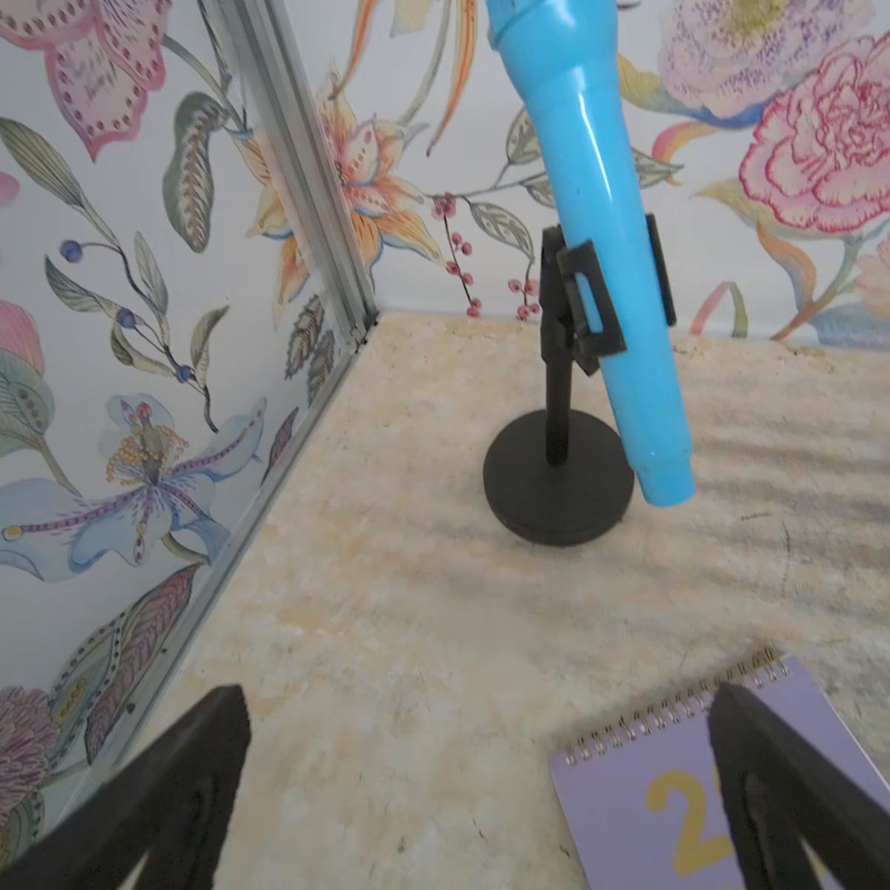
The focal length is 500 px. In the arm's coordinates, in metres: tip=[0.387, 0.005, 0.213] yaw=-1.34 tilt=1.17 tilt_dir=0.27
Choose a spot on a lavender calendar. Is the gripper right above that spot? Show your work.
Lavender calendar: at (637, 783)
Going straight down, the gripper lands at: (516, 821)
Error right in the picture ≈ 0.061 m
Error up in the picture ≈ 0.013 m
Picture right, in the arm's axes = (cos(yaw), sin(yaw)) = (cos(-1.34), sin(-1.34)) = (0.229, -0.973)
Picture up, in the arm's axes = (-sin(yaw), cos(yaw)) = (0.973, 0.229)
Move = error right · picture right + error up · picture up = 0.061 · (0.229, -0.973) + 0.013 · (0.973, 0.229) = (0.027, -0.056) m
Goal = tip + move = (0.387, 0.005) + (0.027, -0.056) = (0.414, -0.051) m
Length of the move = √(0.027² + (-0.056)²) = 0.062 m
Lined up (within 0.02 m)? 0.062 ≥ 0.02, so no
